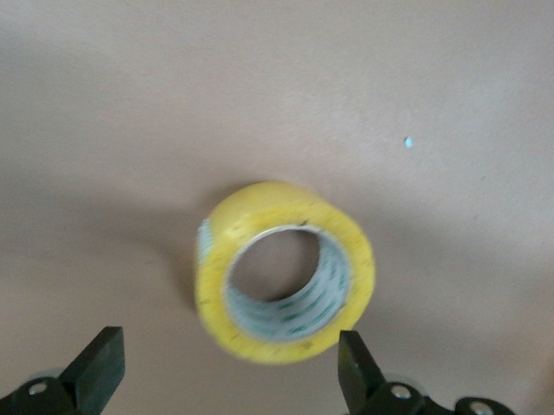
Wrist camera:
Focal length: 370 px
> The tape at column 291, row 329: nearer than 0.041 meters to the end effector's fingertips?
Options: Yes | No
No
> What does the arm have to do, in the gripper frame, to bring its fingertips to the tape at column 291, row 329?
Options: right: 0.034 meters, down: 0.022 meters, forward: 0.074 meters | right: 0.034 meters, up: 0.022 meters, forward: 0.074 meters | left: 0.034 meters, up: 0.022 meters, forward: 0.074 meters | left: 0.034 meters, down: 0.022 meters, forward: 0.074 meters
right: 0.034 meters, down: 0.022 meters, forward: 0.074 meters
